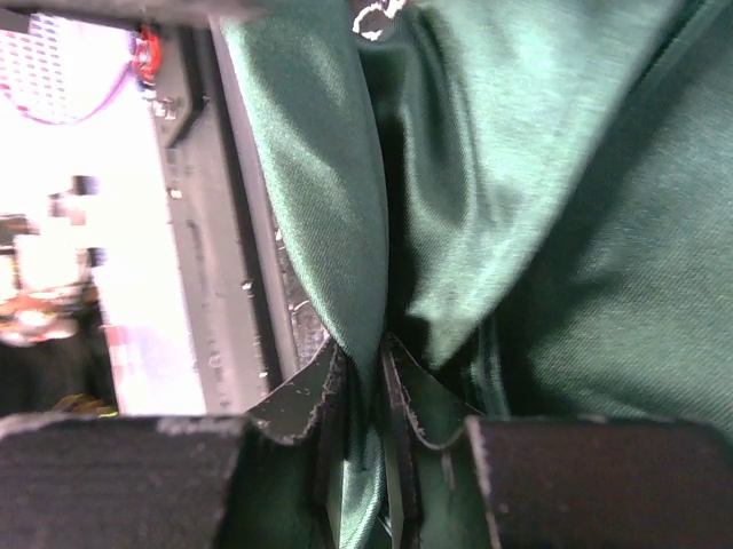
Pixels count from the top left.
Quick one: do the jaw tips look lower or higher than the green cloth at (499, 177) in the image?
In the image, the jaw tips appear lower than the green cloth at (499, 177).
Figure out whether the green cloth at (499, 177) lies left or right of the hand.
It's right for the green cloth at (499, 177).
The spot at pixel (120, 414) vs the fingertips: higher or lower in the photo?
In the photo, the spot at pixel (120, 414) appears lower than the fingertips.
